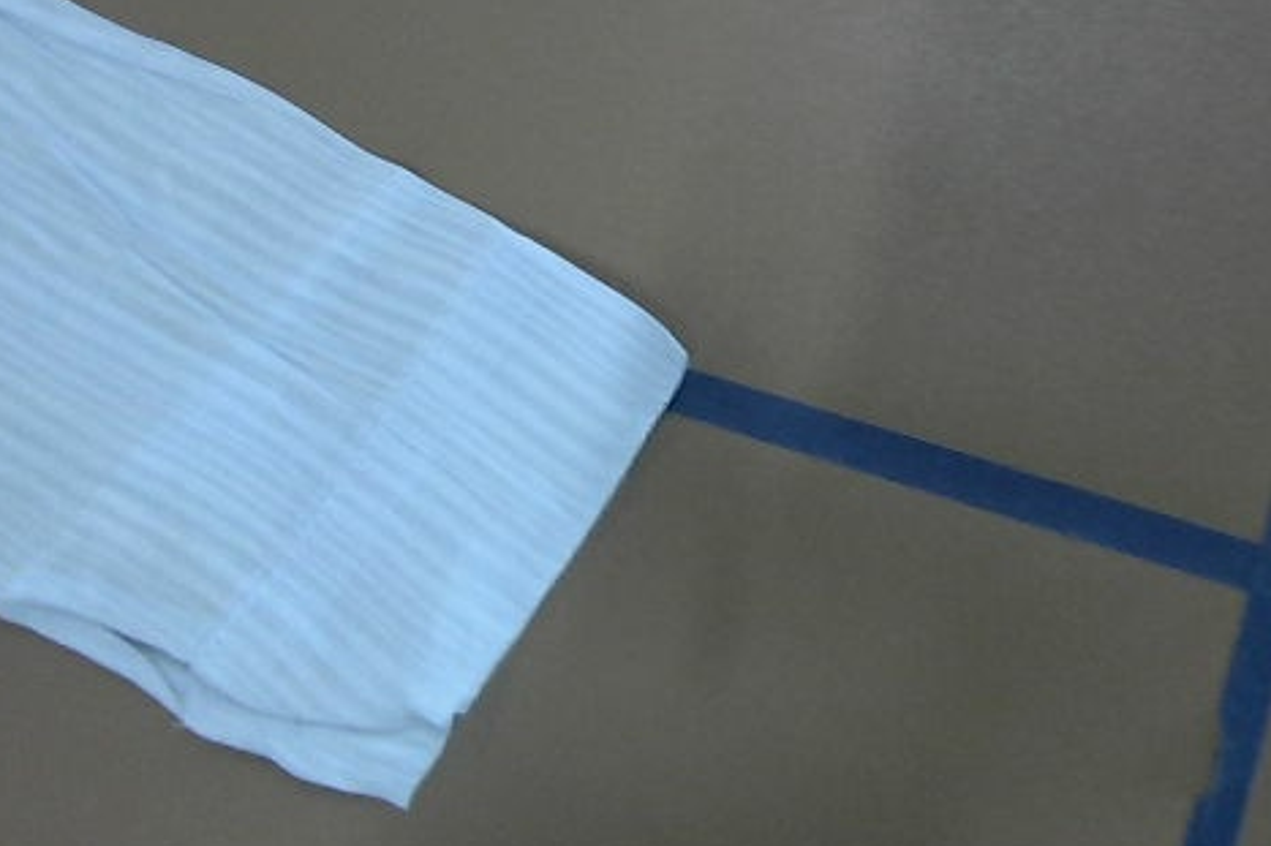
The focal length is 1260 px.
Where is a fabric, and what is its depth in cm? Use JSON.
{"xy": [278, 425], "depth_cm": 26.4}
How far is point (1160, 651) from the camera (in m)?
0.25
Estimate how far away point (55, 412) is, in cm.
26.7
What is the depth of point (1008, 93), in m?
0.27
